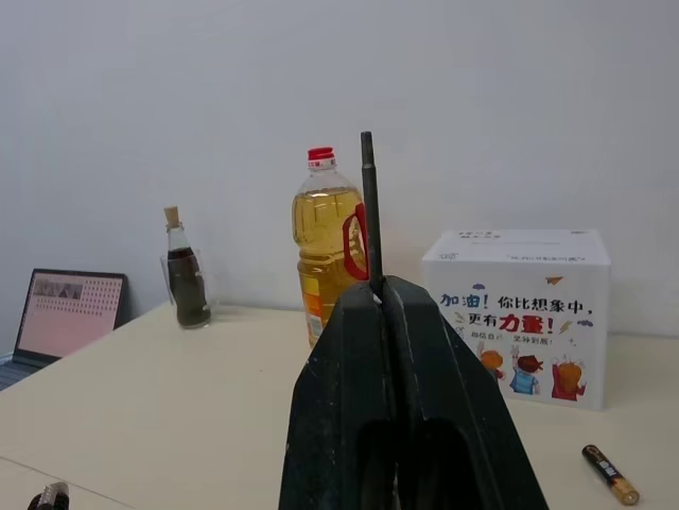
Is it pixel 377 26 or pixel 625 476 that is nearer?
pixel 625 476

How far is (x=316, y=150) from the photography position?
50.5 centimetres

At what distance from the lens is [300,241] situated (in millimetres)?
522

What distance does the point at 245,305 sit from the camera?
77.8 centimetres

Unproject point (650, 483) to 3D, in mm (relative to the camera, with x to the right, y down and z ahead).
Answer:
(243, 175, 319)

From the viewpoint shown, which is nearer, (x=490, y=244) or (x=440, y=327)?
(x=440, y=327)

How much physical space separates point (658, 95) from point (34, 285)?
1304mm

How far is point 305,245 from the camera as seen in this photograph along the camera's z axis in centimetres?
51.9

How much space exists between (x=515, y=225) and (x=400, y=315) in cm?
51.4

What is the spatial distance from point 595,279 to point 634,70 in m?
0.248

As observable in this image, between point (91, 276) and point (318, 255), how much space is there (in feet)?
2.317

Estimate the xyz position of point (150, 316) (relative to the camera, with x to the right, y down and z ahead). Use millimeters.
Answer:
(-350, 116, 792)

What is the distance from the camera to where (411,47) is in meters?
0.527

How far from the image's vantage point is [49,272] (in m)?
1.037

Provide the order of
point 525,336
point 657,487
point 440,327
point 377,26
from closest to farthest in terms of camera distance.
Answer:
point 440,327 → point 657,487 → point 525,336 → point 377,26

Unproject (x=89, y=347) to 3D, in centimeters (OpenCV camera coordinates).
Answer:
(-40.9, 15.5, 69.4)

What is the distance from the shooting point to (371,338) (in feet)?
0.236

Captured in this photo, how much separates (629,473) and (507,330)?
14.4 centimetres

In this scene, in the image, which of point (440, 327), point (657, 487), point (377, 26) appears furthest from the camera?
point (377, 26)

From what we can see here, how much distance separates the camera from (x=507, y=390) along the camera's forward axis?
17.11 inches

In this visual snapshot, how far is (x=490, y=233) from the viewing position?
0.498 m

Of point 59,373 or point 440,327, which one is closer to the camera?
point 440,327
